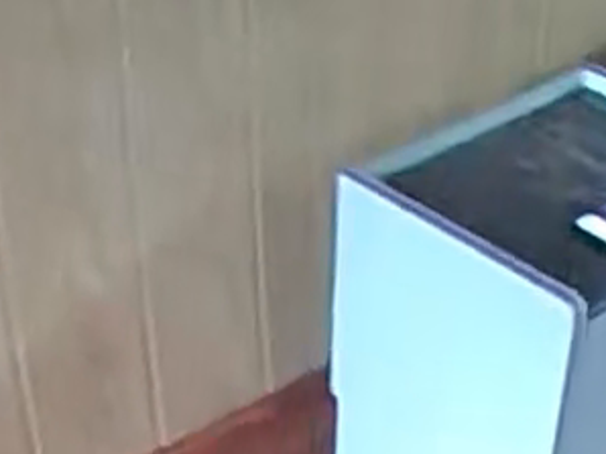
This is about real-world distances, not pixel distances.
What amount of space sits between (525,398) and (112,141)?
0.595 m

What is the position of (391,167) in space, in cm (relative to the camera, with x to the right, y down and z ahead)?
(12.0, -7.9, 181.0)

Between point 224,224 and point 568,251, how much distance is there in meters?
0.422

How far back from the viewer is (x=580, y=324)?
1510 mm

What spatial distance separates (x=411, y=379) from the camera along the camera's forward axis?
173.7cm

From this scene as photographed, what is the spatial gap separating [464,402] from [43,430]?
54.6 cm

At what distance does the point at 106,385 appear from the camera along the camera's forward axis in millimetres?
1718

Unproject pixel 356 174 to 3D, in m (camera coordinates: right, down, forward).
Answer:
(0.066, -0.065, 1.646)

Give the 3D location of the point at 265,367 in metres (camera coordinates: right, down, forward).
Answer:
(-0.051, 0.188, 1.764)

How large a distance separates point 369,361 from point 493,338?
8.22 inches

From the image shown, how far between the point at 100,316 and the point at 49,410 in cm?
13.8

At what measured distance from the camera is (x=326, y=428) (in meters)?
1.928

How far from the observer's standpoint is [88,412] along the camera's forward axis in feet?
5.615

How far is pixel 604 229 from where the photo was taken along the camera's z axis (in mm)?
1577

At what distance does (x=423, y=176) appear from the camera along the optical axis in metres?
1.750

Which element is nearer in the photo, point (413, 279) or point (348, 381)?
point (413, 279)

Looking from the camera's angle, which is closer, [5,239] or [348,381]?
[5,239]

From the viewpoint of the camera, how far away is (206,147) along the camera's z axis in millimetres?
1604

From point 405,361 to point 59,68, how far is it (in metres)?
0.583

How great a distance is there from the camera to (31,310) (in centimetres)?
166.2
